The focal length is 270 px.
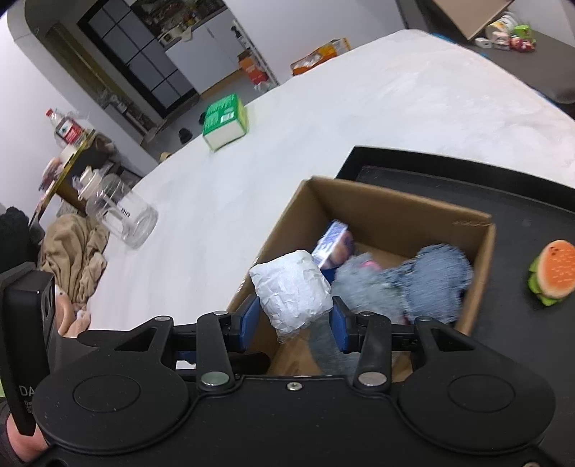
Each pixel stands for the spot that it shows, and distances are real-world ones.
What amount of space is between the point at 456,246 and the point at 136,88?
352.1cm

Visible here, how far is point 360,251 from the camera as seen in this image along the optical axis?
256mm

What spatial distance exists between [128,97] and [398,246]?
11.251 feet

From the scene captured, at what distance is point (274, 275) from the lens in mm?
129

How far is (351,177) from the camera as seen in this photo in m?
0.315

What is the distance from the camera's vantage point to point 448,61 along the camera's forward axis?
367mm

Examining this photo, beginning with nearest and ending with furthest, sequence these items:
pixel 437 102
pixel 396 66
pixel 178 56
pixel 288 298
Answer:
pixel 288 298, pixel 437 102, pixel 396 66, pixel 178 56

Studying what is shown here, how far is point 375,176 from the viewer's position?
312 millimetres

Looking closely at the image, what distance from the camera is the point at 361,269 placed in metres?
0.186

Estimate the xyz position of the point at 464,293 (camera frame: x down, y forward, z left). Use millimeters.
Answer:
(40, 160, -121)

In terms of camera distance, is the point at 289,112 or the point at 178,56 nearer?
the point at 289,112

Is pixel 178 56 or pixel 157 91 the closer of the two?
pixel 178 56

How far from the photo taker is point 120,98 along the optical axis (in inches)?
90.62

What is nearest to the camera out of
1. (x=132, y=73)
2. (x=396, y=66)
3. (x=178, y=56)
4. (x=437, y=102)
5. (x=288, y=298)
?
(x=288, y=298)

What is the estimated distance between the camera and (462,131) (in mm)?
284

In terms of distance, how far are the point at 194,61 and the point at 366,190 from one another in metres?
2.702

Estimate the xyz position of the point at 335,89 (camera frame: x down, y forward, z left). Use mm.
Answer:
(-300, 481, -84)

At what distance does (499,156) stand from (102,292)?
821mm

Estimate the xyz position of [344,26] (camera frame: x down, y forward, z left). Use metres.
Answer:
(-1.182, 1.139, -0.283)

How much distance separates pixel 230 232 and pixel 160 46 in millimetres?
3062

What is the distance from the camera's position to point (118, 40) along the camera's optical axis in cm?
189.3

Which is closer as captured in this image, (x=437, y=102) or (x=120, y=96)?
(x=437, y=102)

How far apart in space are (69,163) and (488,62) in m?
1.180
